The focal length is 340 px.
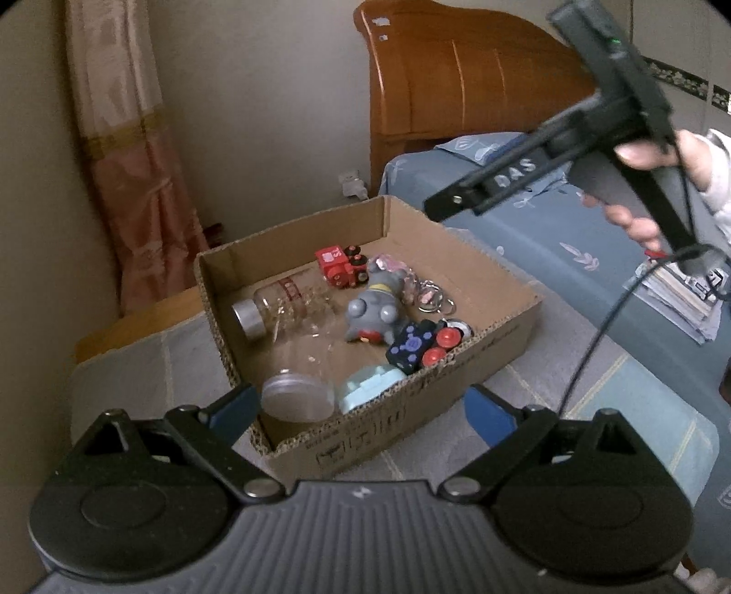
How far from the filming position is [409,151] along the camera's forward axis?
1.119 m

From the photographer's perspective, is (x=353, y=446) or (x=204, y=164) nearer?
(x=353, y=446)

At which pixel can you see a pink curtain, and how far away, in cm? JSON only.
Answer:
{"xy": [133, 182], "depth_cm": 63.0}

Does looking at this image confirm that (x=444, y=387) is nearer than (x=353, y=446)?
No

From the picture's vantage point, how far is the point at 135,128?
548mm

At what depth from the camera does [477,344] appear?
22.9 cm

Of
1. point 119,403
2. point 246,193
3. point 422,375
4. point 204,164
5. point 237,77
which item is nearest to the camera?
point 422,375

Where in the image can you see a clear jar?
[297,397]

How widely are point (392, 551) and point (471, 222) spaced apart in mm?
873

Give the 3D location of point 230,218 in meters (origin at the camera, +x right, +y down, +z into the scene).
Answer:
(-0.479, -0.320, 1.141)

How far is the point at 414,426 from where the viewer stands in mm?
251

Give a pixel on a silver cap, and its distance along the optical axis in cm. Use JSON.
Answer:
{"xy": [250, 319], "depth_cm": 28.6}

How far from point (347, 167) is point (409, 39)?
564 millimetres

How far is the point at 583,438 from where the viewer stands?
0.226 ft

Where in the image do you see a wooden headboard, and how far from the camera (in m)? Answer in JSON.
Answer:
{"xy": [457, 82], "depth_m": 1.045}

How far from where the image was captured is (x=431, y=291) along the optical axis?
348 millimetres

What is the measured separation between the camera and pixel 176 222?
753 millimetres

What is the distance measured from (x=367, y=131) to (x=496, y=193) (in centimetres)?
121.6

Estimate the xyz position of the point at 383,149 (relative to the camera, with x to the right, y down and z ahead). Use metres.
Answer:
(0.070, -0.547, 1.093)

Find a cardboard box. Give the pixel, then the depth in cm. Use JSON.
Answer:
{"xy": [497, 329], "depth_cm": 23.5}

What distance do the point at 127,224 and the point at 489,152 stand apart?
107.7 centimetres

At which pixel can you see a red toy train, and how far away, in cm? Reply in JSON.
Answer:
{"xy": [340, 266], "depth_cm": 35.9}

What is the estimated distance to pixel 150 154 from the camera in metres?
0.620
